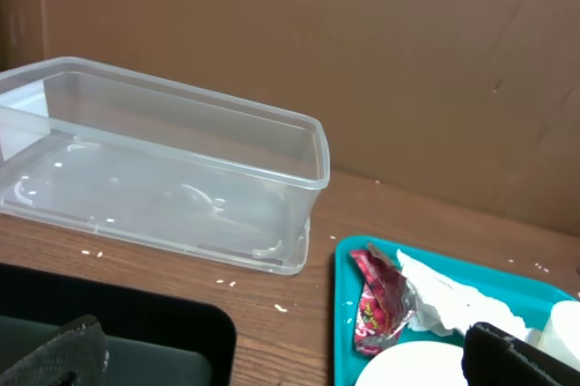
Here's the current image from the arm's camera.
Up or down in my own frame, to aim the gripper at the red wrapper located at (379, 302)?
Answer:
Move the gripper down.
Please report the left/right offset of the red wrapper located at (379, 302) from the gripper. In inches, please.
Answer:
Just about 3.3 in right.
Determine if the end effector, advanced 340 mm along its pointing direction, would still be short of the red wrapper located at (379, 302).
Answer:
No
